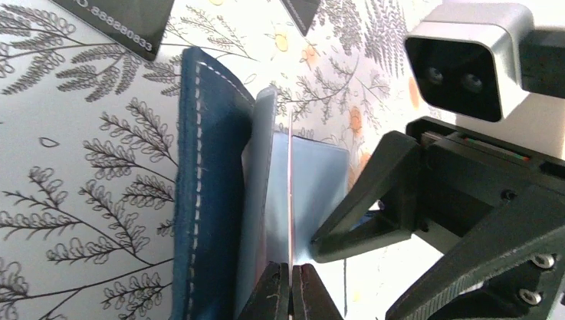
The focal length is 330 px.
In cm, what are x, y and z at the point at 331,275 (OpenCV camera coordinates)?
(2.9, 6.8, 19.5)

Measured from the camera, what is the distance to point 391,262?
274 millimetres

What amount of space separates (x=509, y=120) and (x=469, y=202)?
0.043 m

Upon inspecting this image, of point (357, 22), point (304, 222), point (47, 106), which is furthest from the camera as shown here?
point (357, 22)

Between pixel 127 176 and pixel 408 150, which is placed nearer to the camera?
pixel 127 176

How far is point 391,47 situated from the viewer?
328 millimetres

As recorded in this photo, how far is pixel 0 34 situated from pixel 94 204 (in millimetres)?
48

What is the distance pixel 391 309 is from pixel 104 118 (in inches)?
4.57

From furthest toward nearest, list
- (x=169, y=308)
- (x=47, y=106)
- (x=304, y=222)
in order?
(x=304, y=222)
(x=169, y=308)
(x=47, y=106)

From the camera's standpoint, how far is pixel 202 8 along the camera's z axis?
0.134m

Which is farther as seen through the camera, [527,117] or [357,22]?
[357,22]

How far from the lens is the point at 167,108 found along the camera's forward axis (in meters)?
0.117

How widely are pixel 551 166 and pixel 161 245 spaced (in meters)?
0.158

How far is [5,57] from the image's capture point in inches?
3.20

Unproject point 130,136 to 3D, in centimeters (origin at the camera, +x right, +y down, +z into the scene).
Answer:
(-4.8, -0.8, 10.5)

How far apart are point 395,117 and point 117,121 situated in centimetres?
27.2

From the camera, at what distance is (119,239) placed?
9.9 centimetres

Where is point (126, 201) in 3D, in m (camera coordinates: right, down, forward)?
(-0.048, 0.013, 0.102)

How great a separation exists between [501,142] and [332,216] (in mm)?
89

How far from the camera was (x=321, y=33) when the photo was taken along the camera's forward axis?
21.5cm

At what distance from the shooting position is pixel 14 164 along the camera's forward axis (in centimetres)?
8.1

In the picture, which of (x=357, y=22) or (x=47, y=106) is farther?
(x=357, y=22)

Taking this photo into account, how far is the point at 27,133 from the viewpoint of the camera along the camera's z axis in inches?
3.28
